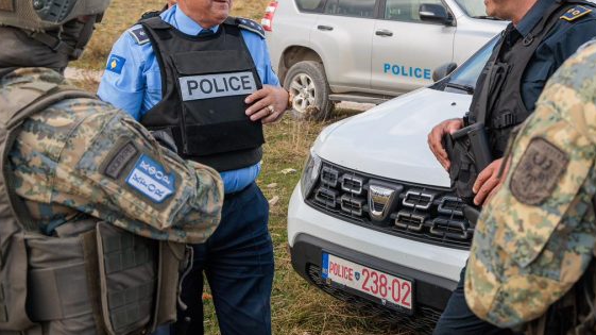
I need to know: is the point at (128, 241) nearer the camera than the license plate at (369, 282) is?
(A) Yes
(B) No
A
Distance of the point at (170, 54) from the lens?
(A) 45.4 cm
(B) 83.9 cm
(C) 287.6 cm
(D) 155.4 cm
C
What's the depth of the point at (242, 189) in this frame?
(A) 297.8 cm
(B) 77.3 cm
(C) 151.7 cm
A
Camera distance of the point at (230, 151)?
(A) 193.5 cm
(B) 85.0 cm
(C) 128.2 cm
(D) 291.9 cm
D
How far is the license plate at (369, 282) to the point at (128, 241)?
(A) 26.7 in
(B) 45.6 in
B
